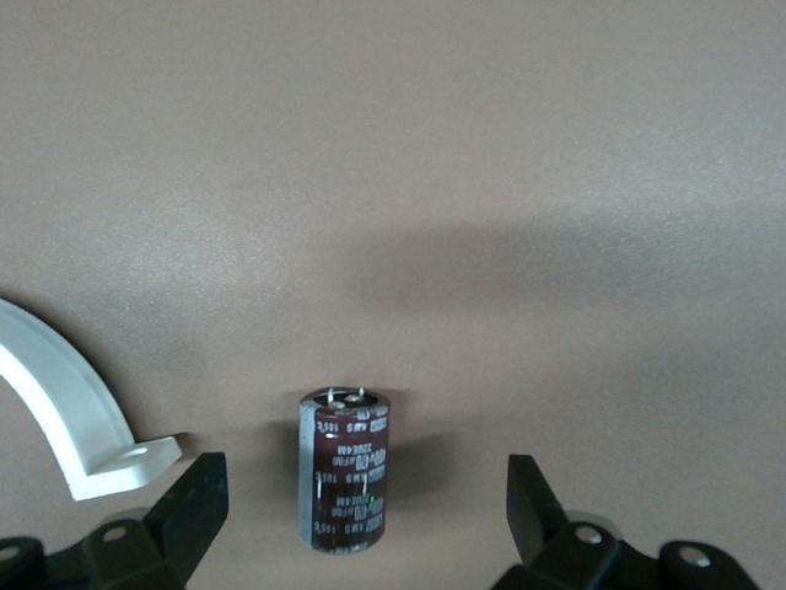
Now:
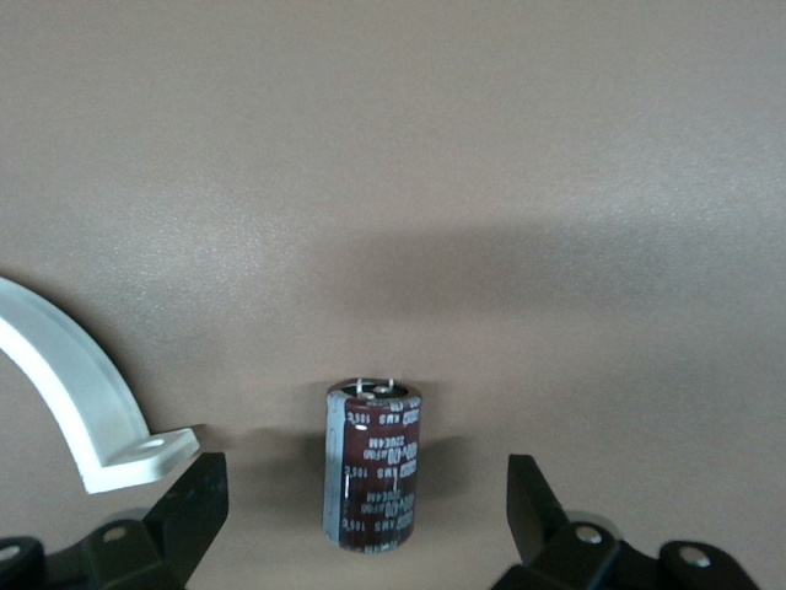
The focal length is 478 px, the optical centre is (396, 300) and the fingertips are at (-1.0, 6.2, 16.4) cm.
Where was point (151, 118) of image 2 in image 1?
[132, 141]
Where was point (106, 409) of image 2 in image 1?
[91, 420]
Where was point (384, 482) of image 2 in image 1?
[353, 486]
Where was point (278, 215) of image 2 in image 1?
[253, 233]
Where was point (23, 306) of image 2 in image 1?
[11, 323]
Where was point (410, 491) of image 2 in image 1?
[380, 494]
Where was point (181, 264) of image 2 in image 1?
[162, 281]
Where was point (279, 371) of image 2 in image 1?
[257, 381]
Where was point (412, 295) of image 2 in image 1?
[401, 297]
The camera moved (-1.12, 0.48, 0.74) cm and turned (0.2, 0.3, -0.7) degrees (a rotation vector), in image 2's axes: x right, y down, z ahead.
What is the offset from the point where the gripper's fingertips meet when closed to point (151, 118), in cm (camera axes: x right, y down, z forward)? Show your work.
Same point in image 1: (132, 141)
Lens distortion: small
Corrected for the turn = (132, 141) rotated by (-0.2, -0.3, 0.7) degrees = (131, 139)
Parallax in y = 139 - 118 = 21 px
Pixels from centre = 139 - 300 = -161 px
Depth = (focal length * move down - pixels from centre * move ahead) / parallax = (478 * 0.48 - (-161) * 0.74) / 21 = (229.44 - (-119.14)) / 21 = 348.58 / 21 = 16.6 cm
Right of the camera = (x - centre x) * depth / focal length = (151 - 396) * 16.6 / 478 = -8.5 cm
Down from the camera = (y - centre y) * depth / focal length = (118 - 300) * 16.6 / 478 = -6.3 cm
From the fingertips = (right, down, depth) - fingertips = (-8.5, -6.3, 16.6) - (-1.0, 6.2, 16.4) = (-7.5, -12.5, 0.2) cm
Would closing now pinch that exact spot? no
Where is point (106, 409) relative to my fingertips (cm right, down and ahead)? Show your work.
Same point in image 1: (91, 420)
Lens distortion: small
Corrected for the turn = (91, 420) rotated by (-0.2, -0.3, 0.7) degrees = (86, 418)
Parallax in x = 86 - 106 = -20 px
Pixels from centre = 86 - 396 = -310 px
Depth = (focal length * move right - pixels from centre * move ahead) / parallax = (478 * (-1.12) - (-310) * 0.74) / (-20) = (-535.36 - (-229.4)) / (-20) = -305.96 / (-20) = 15.3 cm
Right of the camera ~ -9.4 cm
Down from the camera ~ 3.6 cm
From the fingertips = (right, down, depth) - fingertips = (-9.4, 3.6, 15.3) - (-1.0, 6.2, 16.4) = (-8.4, -2.6, -1.1) cm
Would closing now pinch that exact spot? no
